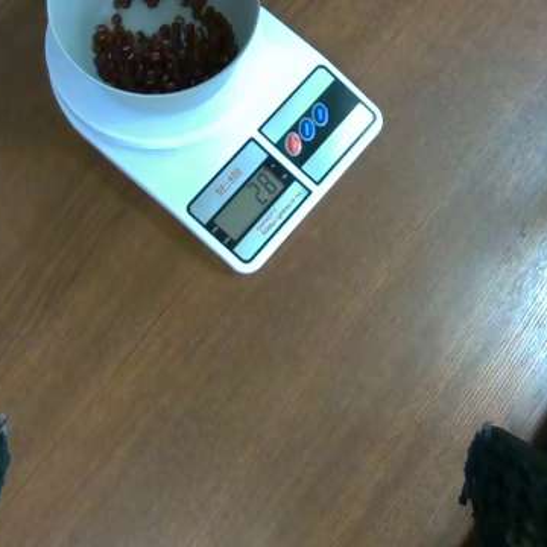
The left-right offset of the scale at (260, 181) with respect to the end effector is 1.0 cm right.
To be level with the scale at (260, 181), the gripper must still advance 25.5 cm.
